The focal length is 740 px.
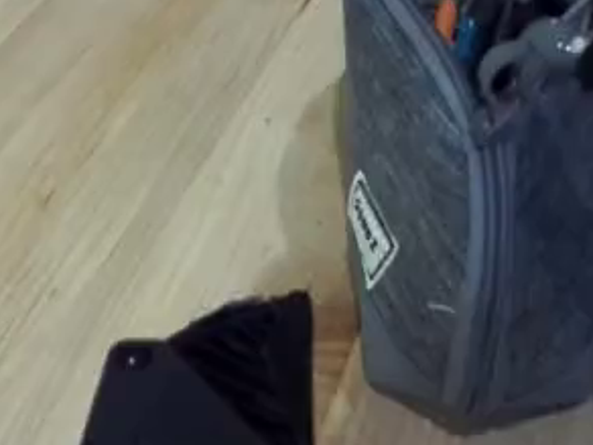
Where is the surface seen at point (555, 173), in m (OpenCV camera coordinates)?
(0.070, -0.013, 0.200)

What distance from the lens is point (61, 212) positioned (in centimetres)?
31.4

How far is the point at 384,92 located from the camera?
0.21 meters

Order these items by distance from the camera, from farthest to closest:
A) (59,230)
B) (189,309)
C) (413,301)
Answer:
(59,230) → (189,309) → (413,301)

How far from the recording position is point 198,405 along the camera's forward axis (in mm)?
105

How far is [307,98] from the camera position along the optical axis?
0.35 m

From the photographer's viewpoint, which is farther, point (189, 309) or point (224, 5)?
point (224, 5)

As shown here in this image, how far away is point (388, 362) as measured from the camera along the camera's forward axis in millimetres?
242

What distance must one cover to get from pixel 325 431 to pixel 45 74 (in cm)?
23.3

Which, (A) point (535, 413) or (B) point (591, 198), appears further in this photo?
(A) point (535, 413)

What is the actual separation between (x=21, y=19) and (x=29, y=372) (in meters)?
0.22

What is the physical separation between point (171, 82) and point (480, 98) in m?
0.20

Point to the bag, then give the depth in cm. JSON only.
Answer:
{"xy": [484, 230], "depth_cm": 20.6}

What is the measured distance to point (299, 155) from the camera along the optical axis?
1.072 ft

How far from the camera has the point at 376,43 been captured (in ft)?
0.69

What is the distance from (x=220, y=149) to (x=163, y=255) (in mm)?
61

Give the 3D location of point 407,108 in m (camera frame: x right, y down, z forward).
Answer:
(0.030, -0.031, 0.202)

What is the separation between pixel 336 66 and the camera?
36.3cm
